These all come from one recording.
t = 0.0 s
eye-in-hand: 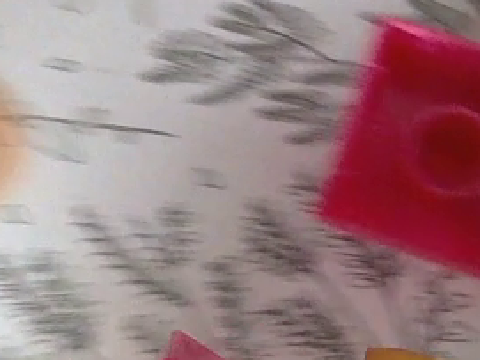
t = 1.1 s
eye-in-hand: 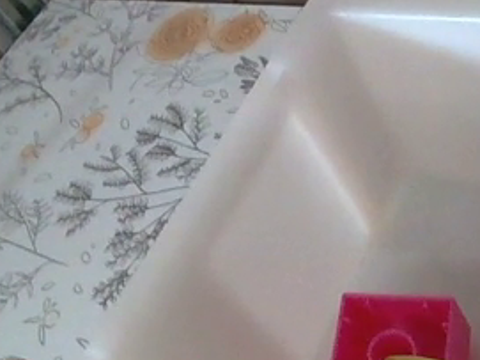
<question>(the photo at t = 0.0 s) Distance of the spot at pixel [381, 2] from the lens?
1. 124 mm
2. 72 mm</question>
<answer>1.</answer>
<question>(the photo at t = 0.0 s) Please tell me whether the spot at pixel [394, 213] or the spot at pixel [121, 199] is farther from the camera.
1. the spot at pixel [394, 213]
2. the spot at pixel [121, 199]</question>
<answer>2.</answer>
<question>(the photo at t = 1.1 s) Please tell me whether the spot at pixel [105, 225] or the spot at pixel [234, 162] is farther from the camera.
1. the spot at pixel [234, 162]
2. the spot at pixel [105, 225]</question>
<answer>2.</answer>
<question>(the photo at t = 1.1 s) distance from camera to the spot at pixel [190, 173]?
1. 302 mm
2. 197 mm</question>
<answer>1.</answer>
